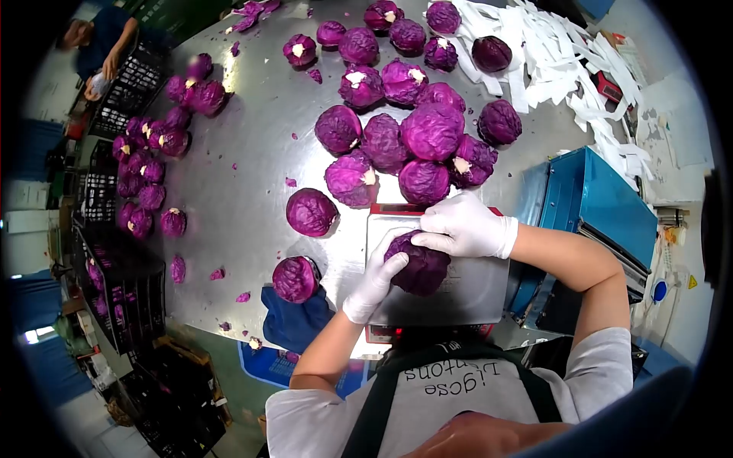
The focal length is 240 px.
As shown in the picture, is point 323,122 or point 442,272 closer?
point 442,272

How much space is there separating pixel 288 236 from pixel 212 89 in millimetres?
499

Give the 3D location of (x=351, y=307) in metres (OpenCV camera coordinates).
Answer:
(-0.018, 0.120, 0.346)

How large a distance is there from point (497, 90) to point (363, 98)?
36.8 cm

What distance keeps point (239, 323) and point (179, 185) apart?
19.95 inches

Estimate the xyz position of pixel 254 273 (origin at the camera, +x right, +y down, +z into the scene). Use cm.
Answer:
(-29.5, 11.8, 58.1)

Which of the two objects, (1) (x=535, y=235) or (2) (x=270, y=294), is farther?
(2) (x=270, y=294)

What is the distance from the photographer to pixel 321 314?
54.1 cm

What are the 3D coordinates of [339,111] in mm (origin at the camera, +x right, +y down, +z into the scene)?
(-49, -251, 452)

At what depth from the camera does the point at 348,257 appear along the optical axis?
560mm

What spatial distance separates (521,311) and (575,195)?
31.5cm

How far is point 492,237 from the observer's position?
254 millimetres

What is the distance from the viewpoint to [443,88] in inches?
16.13

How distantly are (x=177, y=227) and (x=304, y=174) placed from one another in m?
0.464

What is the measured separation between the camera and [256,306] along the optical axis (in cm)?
58.2

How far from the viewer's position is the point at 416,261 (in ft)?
0.975

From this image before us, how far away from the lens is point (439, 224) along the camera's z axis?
269mm

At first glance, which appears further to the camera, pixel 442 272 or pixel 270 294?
pixel 270 294

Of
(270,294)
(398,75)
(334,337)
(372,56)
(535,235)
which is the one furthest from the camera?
(270,294)

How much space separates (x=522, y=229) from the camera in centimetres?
25.0

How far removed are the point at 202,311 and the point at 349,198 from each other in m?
0.645

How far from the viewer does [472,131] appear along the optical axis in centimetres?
50.6

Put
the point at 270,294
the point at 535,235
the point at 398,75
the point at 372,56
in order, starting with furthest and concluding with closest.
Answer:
the point at 270,294 > the point at 372,56 > the point at 398,75 > the point at 535,235
